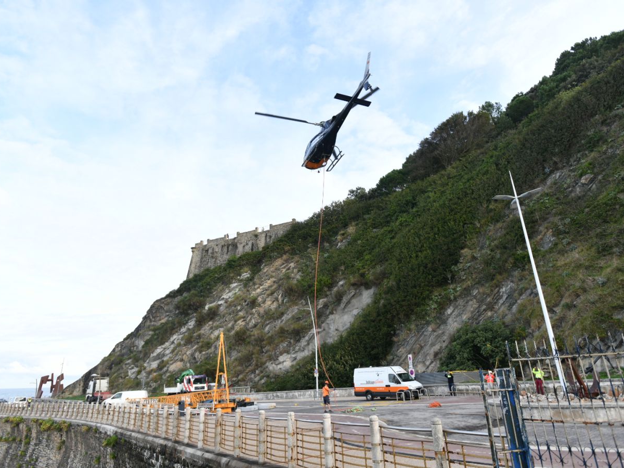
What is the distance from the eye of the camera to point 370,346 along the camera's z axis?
101 feet

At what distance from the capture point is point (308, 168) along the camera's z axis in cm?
2227

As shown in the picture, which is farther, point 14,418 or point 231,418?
point 14,418

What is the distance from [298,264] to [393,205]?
41.8 ft

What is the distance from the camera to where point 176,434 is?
1287 centimetres

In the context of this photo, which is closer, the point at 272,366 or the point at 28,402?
the point at 28,402

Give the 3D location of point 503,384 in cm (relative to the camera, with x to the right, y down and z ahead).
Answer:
(213, 167, 476)

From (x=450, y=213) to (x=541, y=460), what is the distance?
32.4 m

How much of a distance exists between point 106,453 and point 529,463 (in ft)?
56.6

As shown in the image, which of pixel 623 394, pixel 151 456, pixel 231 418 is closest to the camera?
pixel 623 394

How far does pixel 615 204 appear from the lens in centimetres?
2478

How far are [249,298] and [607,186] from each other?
115 ft

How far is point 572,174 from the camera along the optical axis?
29797 mm

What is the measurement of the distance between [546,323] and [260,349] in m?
27.9

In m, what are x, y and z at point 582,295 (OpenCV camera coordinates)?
(13.20, 3.01, 20.99)

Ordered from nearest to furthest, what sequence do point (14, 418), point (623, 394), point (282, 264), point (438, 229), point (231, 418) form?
point (623, 394) → point (231, 418) → point (14, 418) → point (438, 229) → point (282, 264)

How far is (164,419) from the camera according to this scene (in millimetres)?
13795

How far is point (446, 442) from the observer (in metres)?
5.44

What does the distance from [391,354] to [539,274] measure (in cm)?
1101

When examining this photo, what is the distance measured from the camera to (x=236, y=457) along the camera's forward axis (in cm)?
959

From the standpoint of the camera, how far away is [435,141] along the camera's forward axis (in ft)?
176

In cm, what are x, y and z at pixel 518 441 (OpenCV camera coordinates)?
(224, 225, 464)

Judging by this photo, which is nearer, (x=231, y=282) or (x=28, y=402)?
(x=28, y=402)
